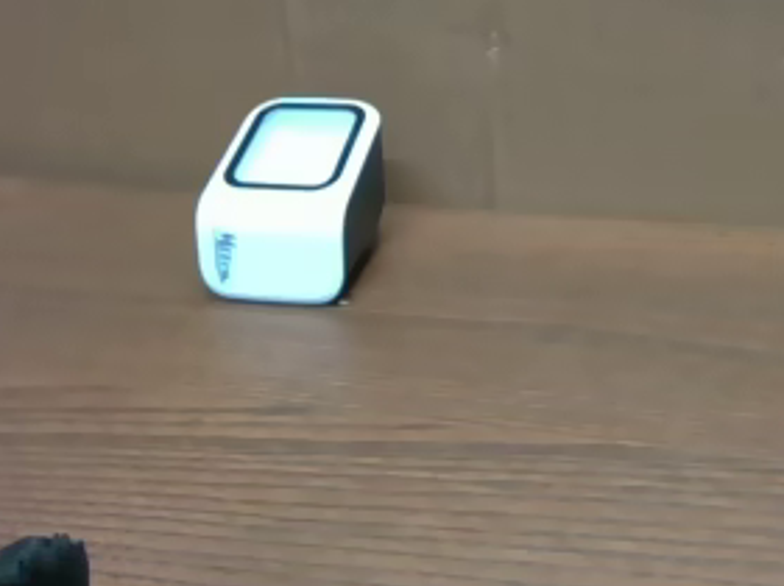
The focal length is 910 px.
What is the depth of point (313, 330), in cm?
50.3
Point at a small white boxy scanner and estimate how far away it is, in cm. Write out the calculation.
Location: (294, 191)
Edges: (199, 200), (383, 200)
Size in the image = 383 - 199 = 184 px
Actual size ≈ 11.1 cm
Distance = focal length × actual size / size in the image = 910 × 11.1 / 184 = 54.9 cm
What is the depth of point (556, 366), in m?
0.465
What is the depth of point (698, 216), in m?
0.625
